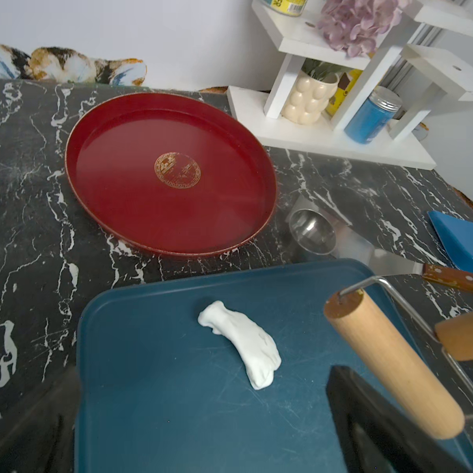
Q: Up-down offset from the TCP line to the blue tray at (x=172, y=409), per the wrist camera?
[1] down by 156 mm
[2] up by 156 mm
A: 1
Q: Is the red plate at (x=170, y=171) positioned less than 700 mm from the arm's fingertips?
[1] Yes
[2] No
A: 1
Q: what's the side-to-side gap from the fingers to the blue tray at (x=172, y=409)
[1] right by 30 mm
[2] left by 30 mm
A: 2
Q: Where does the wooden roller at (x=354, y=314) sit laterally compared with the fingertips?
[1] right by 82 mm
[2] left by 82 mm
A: 1
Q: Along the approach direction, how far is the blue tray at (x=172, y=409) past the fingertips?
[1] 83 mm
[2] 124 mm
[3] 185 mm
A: 1
